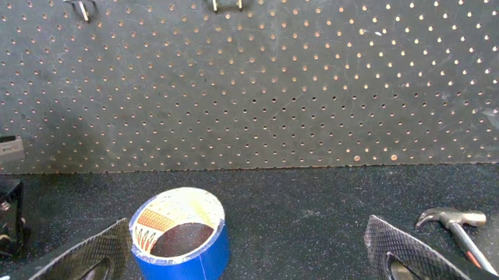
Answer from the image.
Suppose someone at the camera is told the hammer at pixel column 449, row 216 is leftward of the blue tape roll at pixel column 199, row 264. Were they told the truth? Format: JSON
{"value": "no"}
Trimming the picture from its left side, which would disappear sooner: the blue tape roll at pixel column 199, row 264 or the hammer at pixel column 449, row 216? Format: JSON
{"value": "the blue tape roll"}
Which of the blue tape roll at pixel column 199, row 264 or the hammer at pixel column 449, row 216 sits with a smaller gap to the image's upper border? Format: JSON
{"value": "the hammer"}
